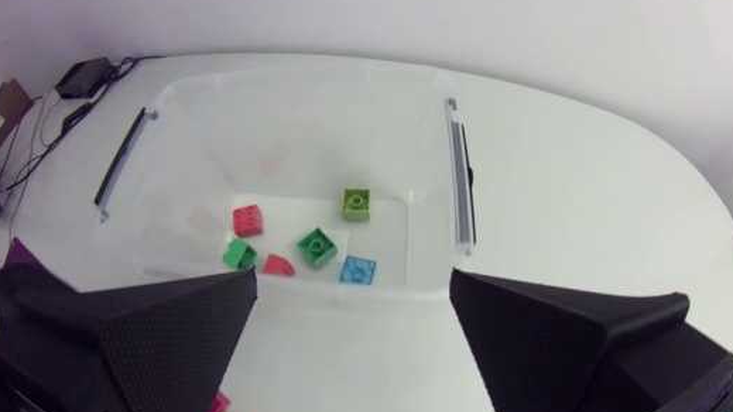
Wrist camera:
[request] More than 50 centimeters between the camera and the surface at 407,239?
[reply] no
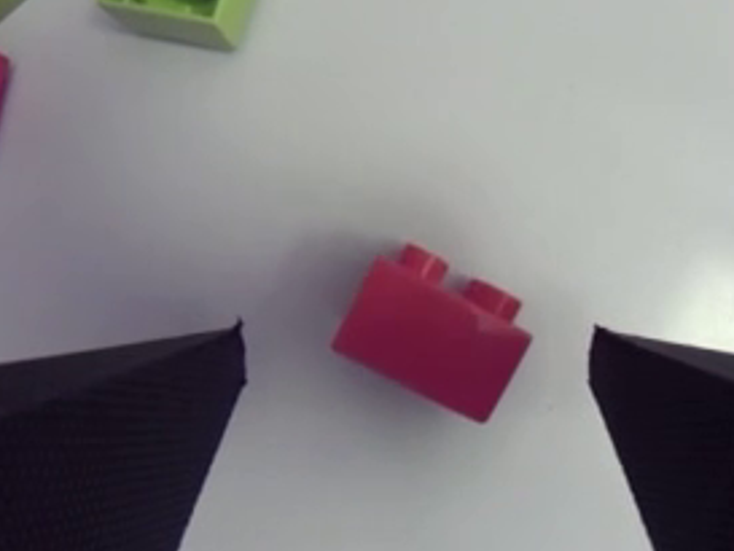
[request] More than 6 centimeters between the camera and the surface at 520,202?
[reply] yes
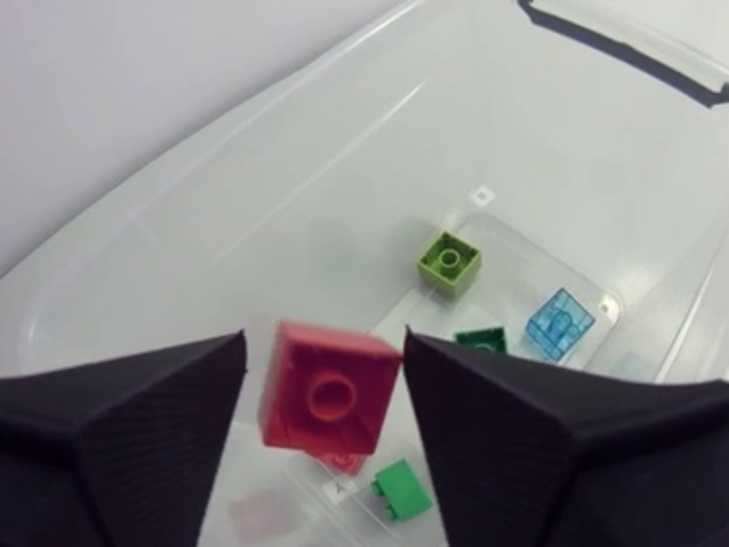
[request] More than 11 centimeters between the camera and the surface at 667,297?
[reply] yes
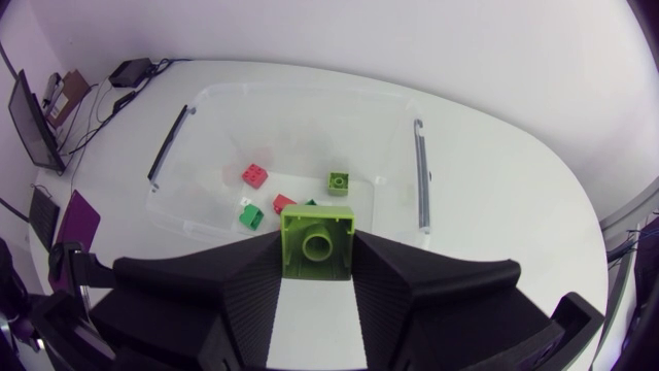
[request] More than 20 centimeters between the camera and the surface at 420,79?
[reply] yes
